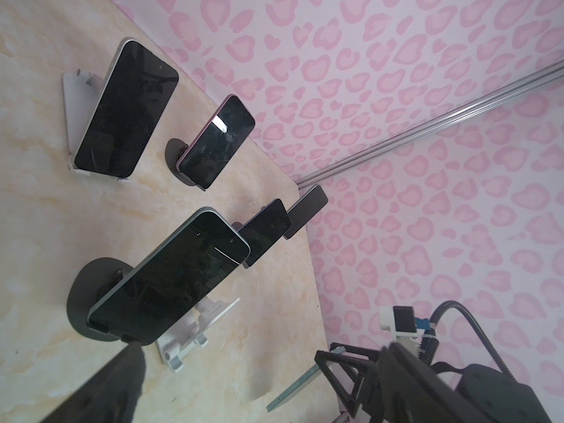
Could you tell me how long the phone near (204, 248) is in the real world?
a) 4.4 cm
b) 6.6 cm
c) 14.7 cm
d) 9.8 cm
c
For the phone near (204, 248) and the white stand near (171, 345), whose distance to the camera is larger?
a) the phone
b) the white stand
b
